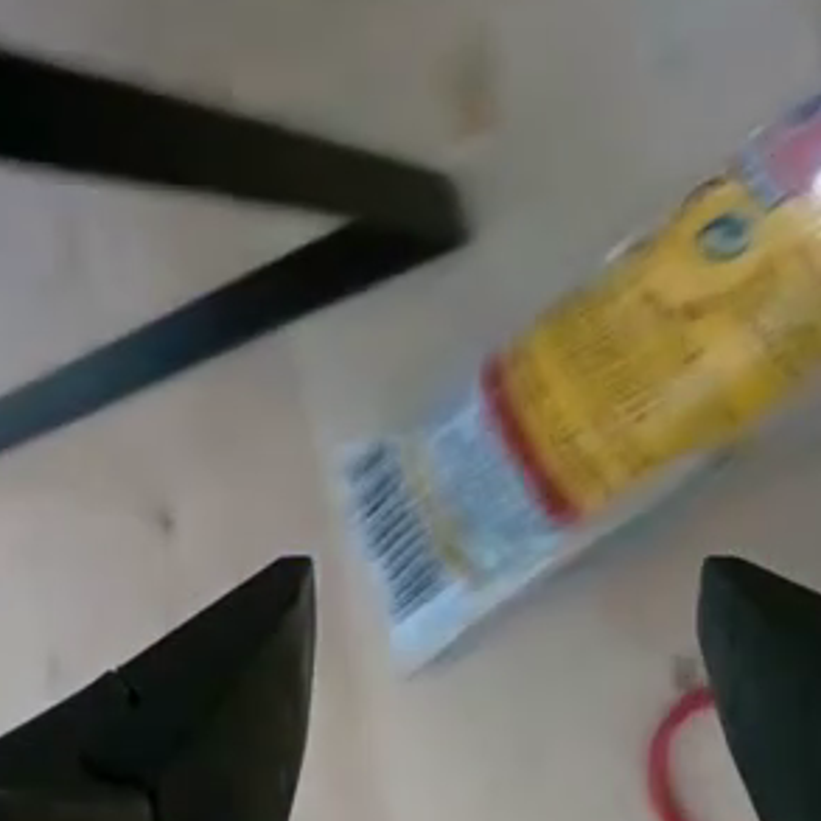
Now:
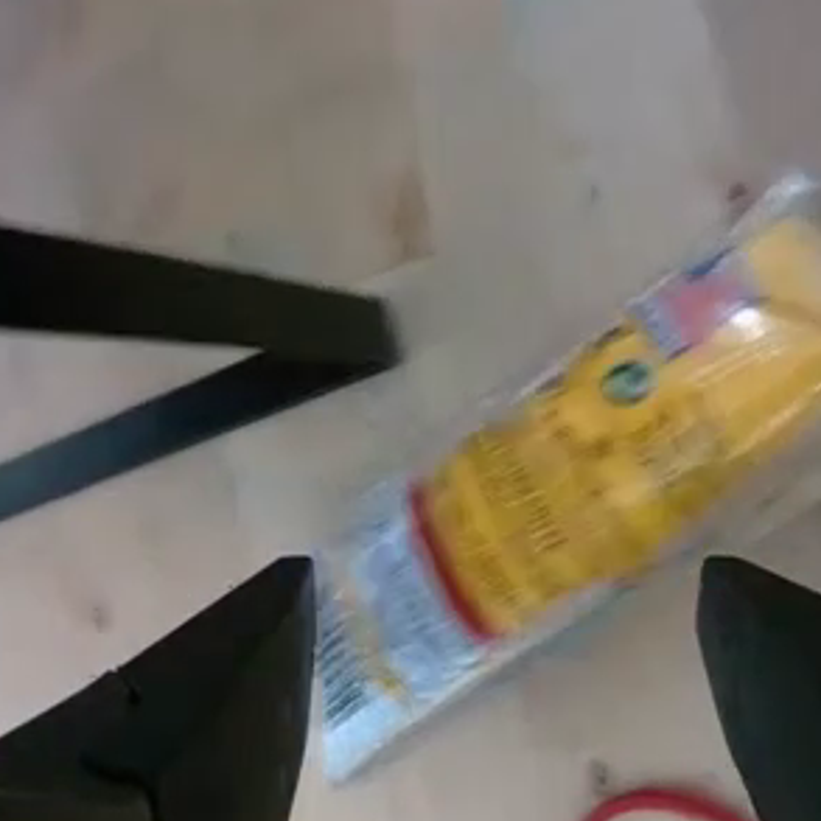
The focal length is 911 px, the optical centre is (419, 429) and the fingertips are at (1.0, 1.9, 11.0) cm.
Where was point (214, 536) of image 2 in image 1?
[278, 432]
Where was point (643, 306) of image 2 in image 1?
[740, 155]
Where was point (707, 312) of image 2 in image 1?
[814, 155]
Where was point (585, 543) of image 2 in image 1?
[675, 413]
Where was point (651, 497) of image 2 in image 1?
[750, 360]
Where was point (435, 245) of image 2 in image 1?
[505, 112]
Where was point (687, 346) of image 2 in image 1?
[791, 193]
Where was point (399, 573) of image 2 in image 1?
[472, 453]
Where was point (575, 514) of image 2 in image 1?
[665, 382]
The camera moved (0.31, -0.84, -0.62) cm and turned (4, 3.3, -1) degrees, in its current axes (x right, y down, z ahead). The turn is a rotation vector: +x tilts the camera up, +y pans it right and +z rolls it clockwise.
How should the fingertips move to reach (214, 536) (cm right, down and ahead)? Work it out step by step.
Same point in image 1: (278, 432)
Lens distortion: small
Without the rotation = (278, 432) rotated by (-4, -3.3, 1) degrees = (223, 493)
Disparity in y = 493 - 536 = -43 px
Pixels from centre = 493 - 429 = 64 px
Depth = (focal length * move down - pixels from centre * move ahead) / disparity = (911 * (-0.84) - 64 * (-0.62)) / (-43) = (-765.24 - (-39.68)) / (-43) = -725.56 / (-43) = 16.9 cm
Right of the camera = (x - centre x) * depth / focal length = (214 - 419) * 16.9 / 911 = -3.8 cm
Down from the camera = (y - centre y) * depth / focal length = (536 - 429) * 16.9 / 911 = 2.0 cm
Offset = (right, down, depth) - fingertips = (-3.8, 2.0, 16.9) - (1.0, 1.9, 11.0) = (-4.8, 0.1, 5.9) cm
Between the fingers? no
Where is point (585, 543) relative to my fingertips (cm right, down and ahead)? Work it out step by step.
Same point in image 1: (675, 413)
Lens distortion: small
Without the rotation = (675, 413) rotated by (-4, -3.3, 1) degrees = (619, 480)
Disparity in y = 480 - 543 = -63 px
Pixels from centre = 480 - 429 = 51 px
Depth = (focal length * move down - pixels from centre * move ahead) / disparity = (911 * (-0.84) - 51 * (-0.62)) / (-63) = (-765.24 - (-31.62)) / (-63) = -733.62 / (-63) = 11.6 cm
Right of the camera = (x - centre x) * depth / focal length = (585 - 419) * 11.6 / 911 = 2.1 cm
Down from the camera = (y - centre y) * depth / focal length = (543 - 429) * 11.6 / 911 = 1.5 cm
Offset = (right, down, depth) - fingertips = (2.1, 1.5, 11.6) - (1.0, 1.9, 11.0) = (1.1, -0.4, 0.6) cm
Between the fingers? maybe
